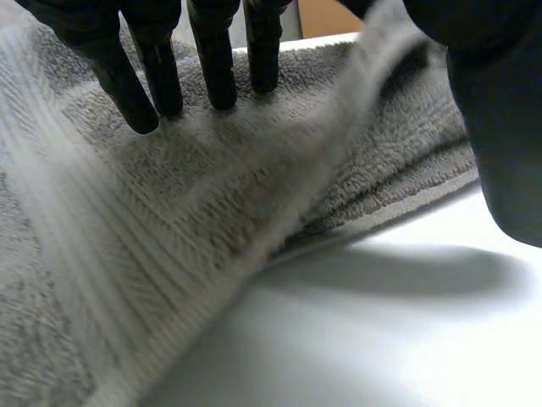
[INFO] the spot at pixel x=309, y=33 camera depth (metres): 1.3
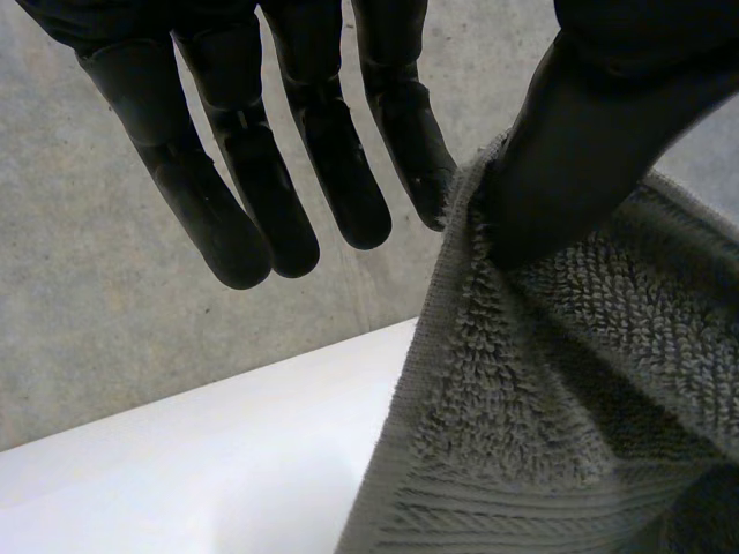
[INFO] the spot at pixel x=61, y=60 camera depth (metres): 0.5
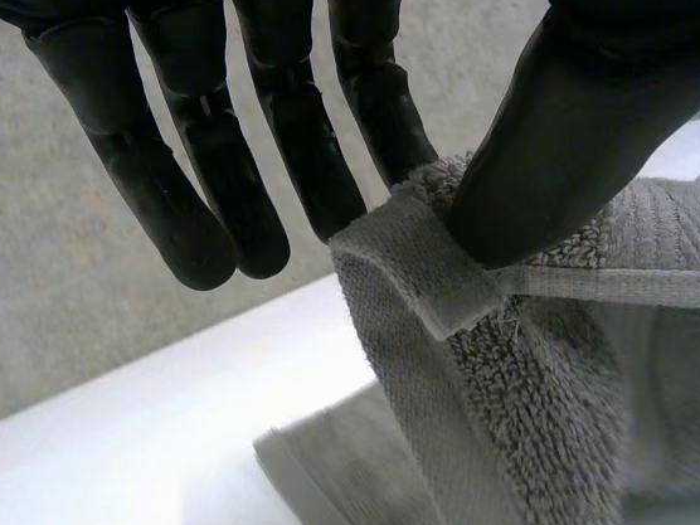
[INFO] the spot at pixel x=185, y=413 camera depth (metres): 0.4
